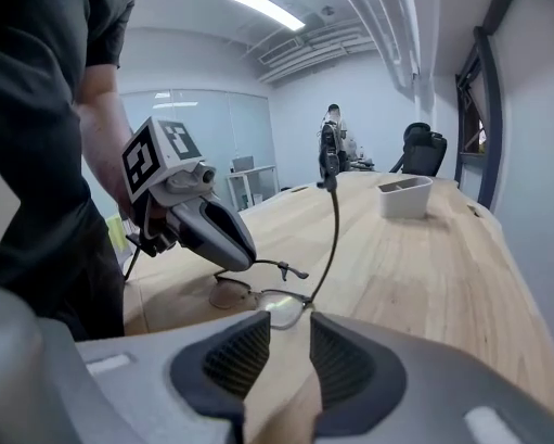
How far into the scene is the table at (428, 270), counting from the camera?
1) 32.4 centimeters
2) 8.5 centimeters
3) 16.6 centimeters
3)
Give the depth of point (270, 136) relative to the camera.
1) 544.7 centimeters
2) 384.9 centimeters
2)
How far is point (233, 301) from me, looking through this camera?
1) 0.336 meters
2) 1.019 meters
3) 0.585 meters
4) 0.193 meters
4)
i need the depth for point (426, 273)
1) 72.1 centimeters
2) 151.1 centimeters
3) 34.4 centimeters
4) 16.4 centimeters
4)
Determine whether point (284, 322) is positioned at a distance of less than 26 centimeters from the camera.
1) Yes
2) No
1)
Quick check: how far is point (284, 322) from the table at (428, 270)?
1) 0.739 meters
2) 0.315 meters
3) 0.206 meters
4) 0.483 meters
3)
